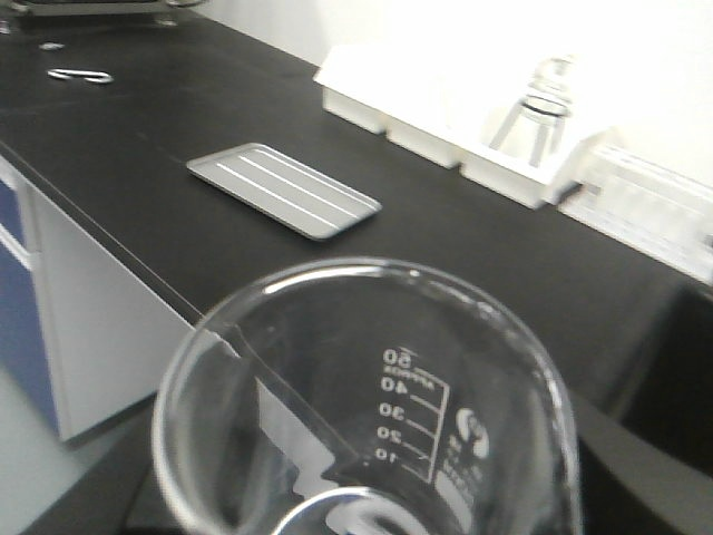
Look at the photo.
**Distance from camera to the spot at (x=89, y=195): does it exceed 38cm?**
yep

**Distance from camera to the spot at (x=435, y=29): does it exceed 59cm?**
yep

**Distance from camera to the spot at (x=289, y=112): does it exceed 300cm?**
nope

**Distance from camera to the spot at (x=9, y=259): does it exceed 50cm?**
yep

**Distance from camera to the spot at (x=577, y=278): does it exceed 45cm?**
yep

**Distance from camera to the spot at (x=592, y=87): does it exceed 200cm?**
nope

